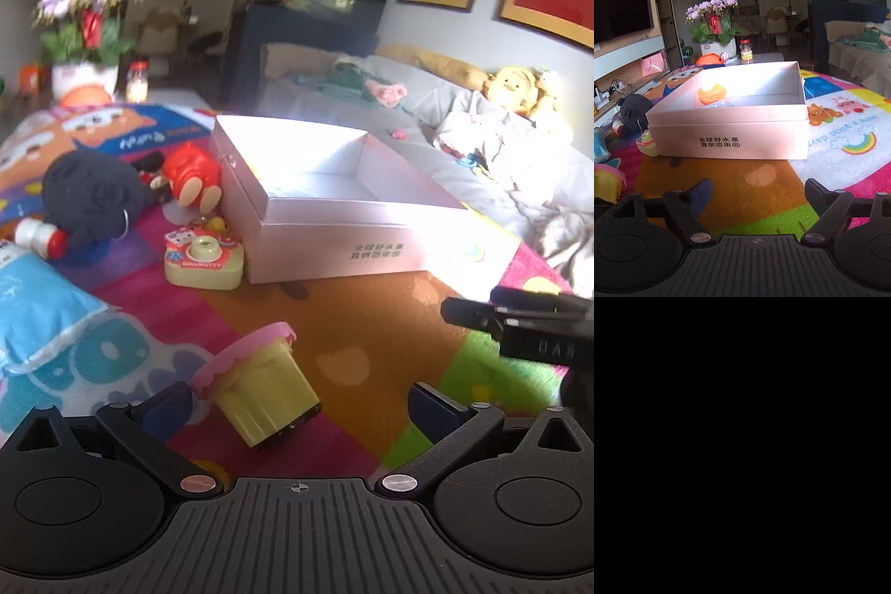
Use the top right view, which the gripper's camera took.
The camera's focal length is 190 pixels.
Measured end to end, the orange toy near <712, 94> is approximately 56mm.
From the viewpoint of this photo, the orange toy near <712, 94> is 363mm away.
